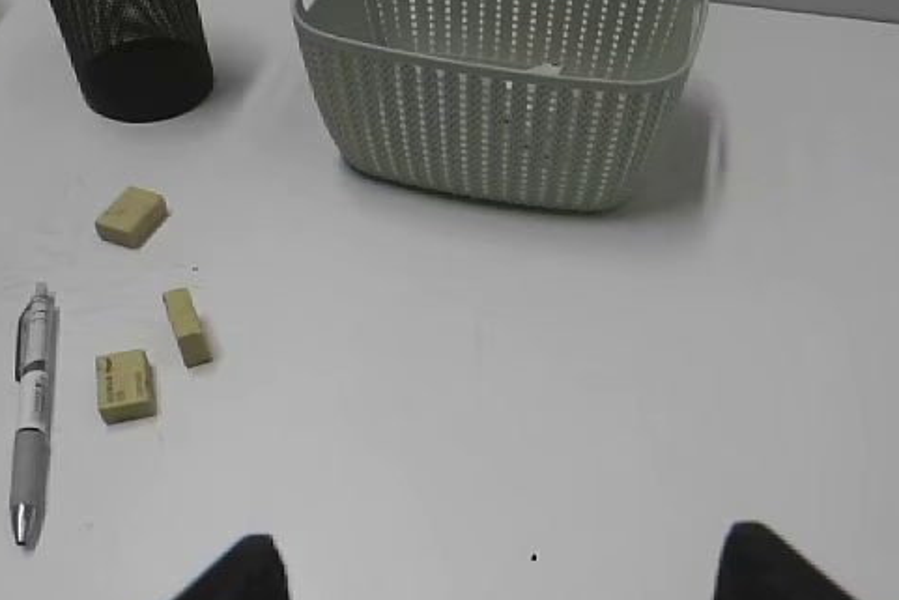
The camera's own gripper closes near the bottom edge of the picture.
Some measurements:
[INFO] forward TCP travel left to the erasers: 10.9 inches
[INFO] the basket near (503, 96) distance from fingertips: 14.4 inches
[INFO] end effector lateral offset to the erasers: left 6.4 inches
